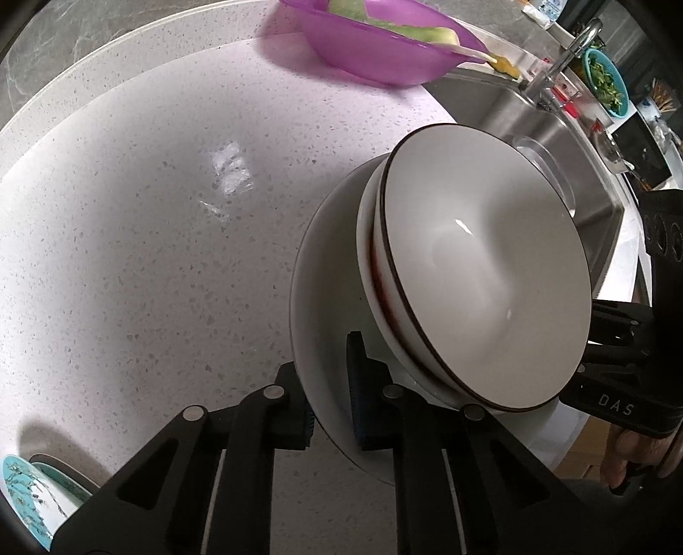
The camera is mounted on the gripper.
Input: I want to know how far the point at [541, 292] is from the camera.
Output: ~10.3 cm
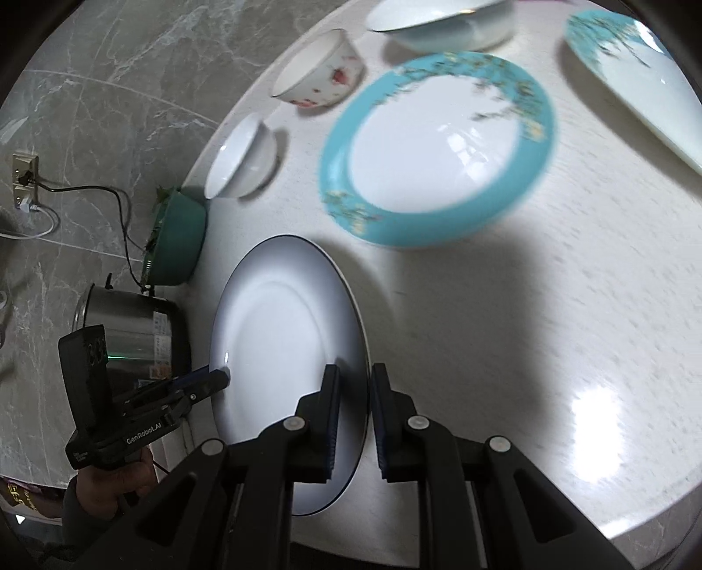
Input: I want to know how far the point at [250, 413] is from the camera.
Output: ~19.3 cm
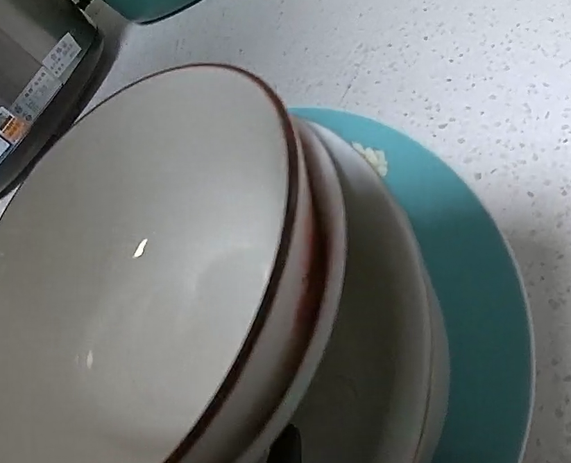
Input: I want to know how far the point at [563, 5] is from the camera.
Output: ~20.8 cm
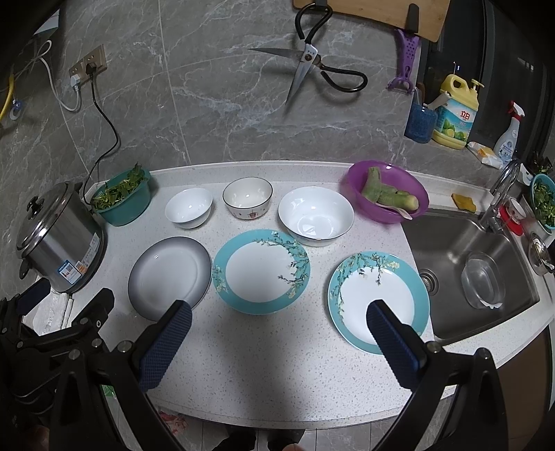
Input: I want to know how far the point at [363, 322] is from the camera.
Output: ~33.5 cm
